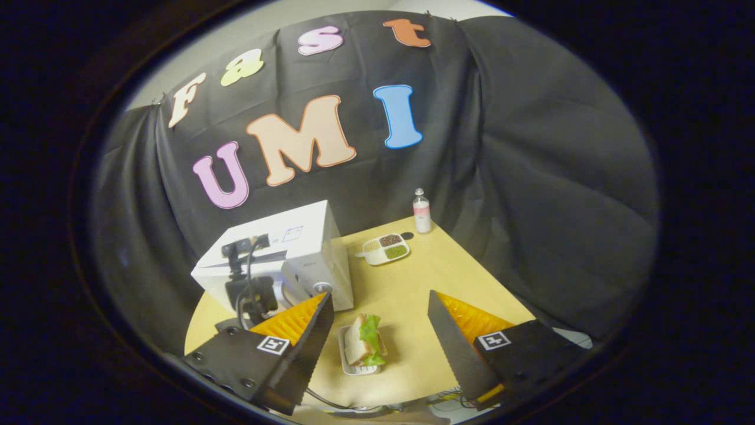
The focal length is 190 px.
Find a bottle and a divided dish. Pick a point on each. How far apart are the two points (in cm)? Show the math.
Bottle: at (421, 211), depth ≈ 63.4 cm
Divided dish: at (386, 248), depth ≈ 64.6 cm
Offset in the image plane ≈ 18.6 cm
Depth offset = 64.6 - 63.4 = 1.2 cm
Total distance = √(offset in the image plane² + depth offset²) = √(18.6² + 1.2²) = 18.6 cm
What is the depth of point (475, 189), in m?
0.805
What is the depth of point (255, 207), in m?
0.647
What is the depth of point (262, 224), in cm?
48.3
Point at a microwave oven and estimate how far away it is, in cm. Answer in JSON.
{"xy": [295, 248], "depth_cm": 33.8}
